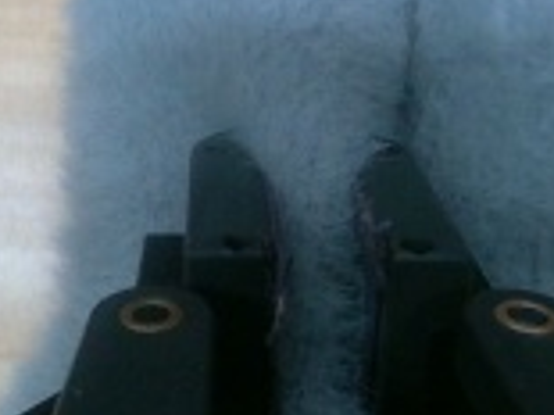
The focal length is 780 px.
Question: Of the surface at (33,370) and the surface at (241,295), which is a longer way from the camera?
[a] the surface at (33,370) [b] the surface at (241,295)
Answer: a

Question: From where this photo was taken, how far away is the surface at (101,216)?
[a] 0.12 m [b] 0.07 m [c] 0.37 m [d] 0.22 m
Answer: a

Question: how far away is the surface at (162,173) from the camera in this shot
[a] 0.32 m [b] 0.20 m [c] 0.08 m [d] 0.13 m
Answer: d

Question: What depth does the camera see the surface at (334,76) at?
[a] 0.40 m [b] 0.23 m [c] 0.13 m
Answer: c

